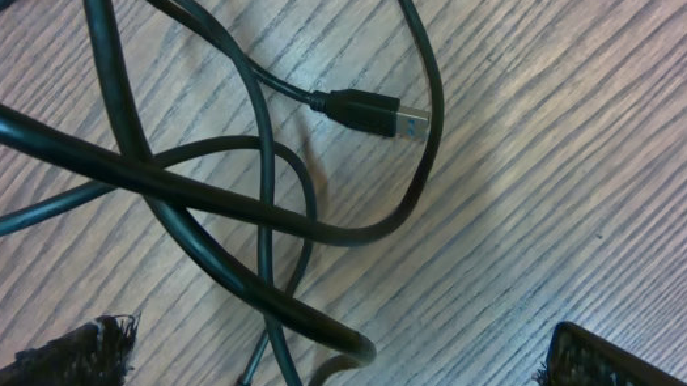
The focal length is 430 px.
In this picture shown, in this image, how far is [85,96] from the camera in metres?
0.18

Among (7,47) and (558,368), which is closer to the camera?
(558,368)

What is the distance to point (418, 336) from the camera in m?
0.19

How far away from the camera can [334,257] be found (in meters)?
0.18

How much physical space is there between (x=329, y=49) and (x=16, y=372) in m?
0.15

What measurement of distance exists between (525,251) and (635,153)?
0.06m

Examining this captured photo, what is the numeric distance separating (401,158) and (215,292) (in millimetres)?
100

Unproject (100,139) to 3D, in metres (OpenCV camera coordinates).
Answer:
(-0.105, -0.023, 0.182)

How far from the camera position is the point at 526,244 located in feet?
0.60

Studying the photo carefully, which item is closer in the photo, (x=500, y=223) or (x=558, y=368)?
(x=558, y=368)

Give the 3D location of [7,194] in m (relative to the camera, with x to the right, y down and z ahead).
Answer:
(-0.148, 0.001, 0.185)

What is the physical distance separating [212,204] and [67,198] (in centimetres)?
14.5

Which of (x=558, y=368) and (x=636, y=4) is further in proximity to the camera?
(x=636, y=4)

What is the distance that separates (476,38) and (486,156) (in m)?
0.05

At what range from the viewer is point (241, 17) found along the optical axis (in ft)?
0.58

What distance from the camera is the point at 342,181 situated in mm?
182

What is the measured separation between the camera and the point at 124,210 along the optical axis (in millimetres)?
184

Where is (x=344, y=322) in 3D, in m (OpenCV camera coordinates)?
(0.001, 0.057, 0.187)

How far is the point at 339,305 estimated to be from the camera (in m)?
0.19

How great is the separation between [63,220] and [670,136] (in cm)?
26.4

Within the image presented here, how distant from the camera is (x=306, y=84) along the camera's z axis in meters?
0.18
